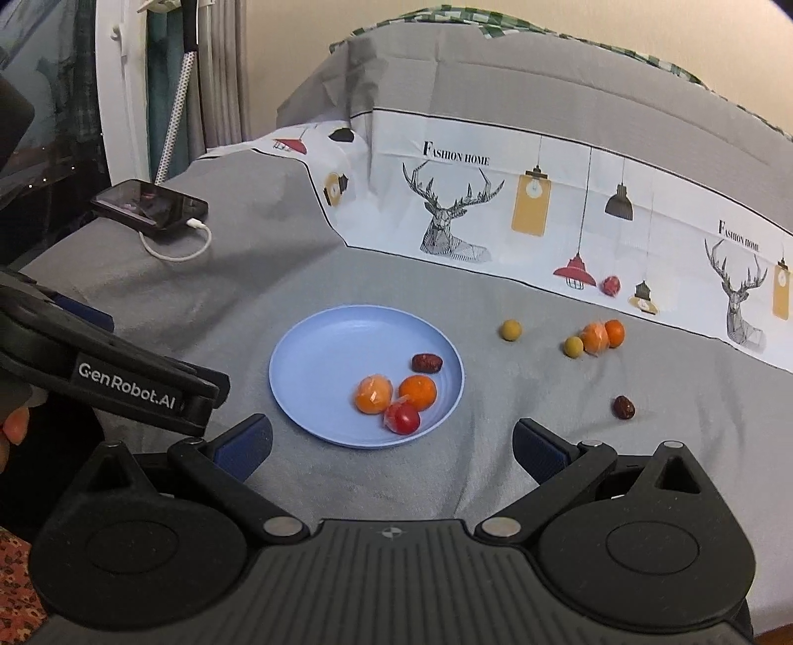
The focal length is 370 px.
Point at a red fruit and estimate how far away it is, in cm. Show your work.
Pixel: (403, 419)
Opposite edges: (389, 406), (415, 430)
Size in pixels = √((415 - 389)² + (430 - 406)²) = 35 px
Physical size ≈ 3.3 cm
Distance = focal length · physical size / size in pixels = 370 · 3.3 / 35 = 34.9 cm
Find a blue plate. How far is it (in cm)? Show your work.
Pixel: (323, 356)
Opposite edges: (269, 369), (463, 384)
Size in pixels = √((463 - 269)² + (384 - 369)²) = 195 px
Physical size ≈ 19.7 cm
Distance = focal length · physical size / size in pixels = 370 · 19.7 / 195 = 37.4 cm
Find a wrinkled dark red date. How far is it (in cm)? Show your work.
Pixel: (427, 363)
Opposite edges: (411, 363), (442, 363)
Size in pixels = 442 - 411 = 31 px
Physical size ≈ 3.3 cm
Distance = focal length · physical size / size in pixels = 370 · 3.3 / 31 = 39.4 cm
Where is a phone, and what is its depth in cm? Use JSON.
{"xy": [152, 209], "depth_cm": 32.7}
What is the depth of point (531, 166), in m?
0.600
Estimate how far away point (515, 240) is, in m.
0.620
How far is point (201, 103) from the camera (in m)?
0.730
